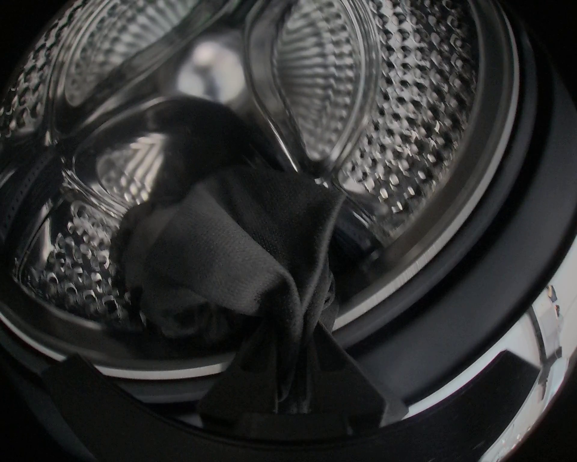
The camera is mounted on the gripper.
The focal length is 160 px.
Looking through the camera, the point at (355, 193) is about 25.5 centimetres away.
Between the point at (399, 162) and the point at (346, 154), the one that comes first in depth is the point at (399, 162).
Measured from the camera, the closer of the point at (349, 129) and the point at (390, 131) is the point at (390, 131).
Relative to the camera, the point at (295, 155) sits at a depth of 23.8 centimetres.
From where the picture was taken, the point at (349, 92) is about 21.1 centimetres away.
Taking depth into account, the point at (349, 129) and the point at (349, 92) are 7.1 centimetres apart.
